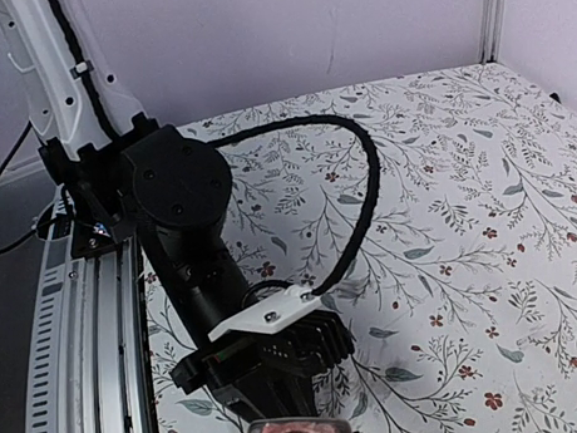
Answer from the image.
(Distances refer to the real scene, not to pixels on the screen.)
The straight-line distance between pixel (216, 241) and pixel (404, 355) is 0.198 m.
Measured in 3D, the distance from pixel (191, 155) to pixel (272, 331) is 0.110 m.
The z-distance from the camera to pixel (79, 220) is 0.516 m.
